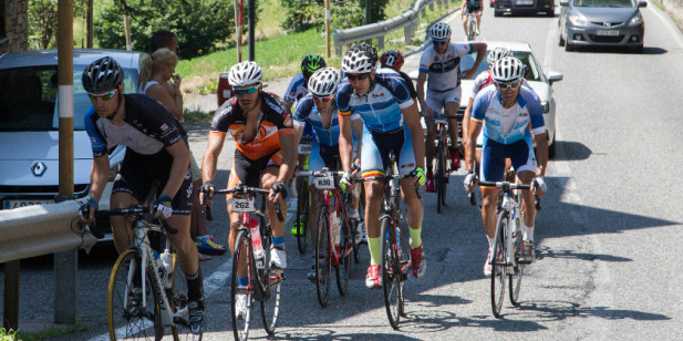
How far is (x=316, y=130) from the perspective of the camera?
19.3 metres

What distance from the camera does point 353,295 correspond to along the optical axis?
17103 mm

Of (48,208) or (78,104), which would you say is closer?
(48,208)

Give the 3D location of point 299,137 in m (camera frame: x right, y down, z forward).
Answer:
(-0.39, -0.30, 18.58)

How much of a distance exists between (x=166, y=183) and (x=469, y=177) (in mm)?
3508

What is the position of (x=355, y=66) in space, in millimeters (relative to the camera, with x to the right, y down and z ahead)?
(115, -826, 16115)

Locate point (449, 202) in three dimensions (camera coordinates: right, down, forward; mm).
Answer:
(1359, 395, 25279)

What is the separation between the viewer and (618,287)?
56.8 feet

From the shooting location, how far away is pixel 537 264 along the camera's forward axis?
19.2m

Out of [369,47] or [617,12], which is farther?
[617,12]

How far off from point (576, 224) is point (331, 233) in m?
7.22

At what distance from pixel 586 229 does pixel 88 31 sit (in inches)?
941

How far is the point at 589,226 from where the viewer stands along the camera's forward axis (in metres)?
22.4

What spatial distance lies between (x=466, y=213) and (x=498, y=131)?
258 inches

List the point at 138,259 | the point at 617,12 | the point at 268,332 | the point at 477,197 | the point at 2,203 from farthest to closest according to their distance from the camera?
the point at 617,12 > the point at 477,197 > the point at 2,203 > the point at 268,332 > the point at 138,259

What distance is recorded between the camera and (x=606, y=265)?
19.0 meters

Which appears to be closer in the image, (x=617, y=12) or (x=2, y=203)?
(x=2, y=203)

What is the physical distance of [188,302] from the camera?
13.5m

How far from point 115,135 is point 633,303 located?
5.16m

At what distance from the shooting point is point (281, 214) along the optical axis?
14.9 metres

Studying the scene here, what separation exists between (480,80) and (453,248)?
8.14 feet

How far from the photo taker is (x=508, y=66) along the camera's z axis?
16.6 metres

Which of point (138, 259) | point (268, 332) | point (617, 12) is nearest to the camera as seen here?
point (138, 259)
